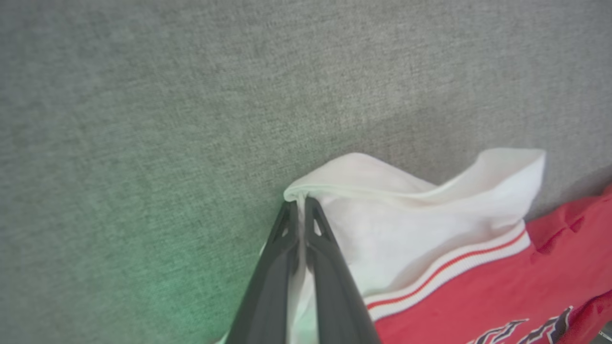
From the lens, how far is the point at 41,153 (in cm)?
7.6

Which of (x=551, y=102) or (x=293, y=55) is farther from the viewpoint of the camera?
(x=551, y=102)

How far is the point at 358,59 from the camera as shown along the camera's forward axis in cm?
8.9

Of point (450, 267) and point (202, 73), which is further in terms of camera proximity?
point (450, 267)

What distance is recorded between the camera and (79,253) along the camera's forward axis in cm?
8.7

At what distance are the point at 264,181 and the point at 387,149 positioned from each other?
54 mm

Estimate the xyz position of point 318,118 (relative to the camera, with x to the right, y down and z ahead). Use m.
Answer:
(0.005, -0.018, 0.091)

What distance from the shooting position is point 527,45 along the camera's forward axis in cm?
10.4

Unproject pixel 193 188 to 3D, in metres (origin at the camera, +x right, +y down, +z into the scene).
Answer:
(-0.042, 0.009, 0.089)

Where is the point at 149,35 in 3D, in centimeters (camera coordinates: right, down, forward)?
(-5.0, -4.2, 7.4)

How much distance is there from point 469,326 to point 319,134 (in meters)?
0.15

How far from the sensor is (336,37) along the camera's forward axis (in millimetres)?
85

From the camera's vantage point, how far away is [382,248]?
10.6cm

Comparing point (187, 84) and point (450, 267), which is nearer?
point (187, 84)

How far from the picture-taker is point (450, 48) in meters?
0.10

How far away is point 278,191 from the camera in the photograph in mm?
96

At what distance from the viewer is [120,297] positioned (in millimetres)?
95

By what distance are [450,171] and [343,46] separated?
3.00 inches

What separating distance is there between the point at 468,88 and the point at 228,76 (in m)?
0.10

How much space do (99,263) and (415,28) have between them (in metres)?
0.15

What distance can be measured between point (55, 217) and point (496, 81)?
0.619ft
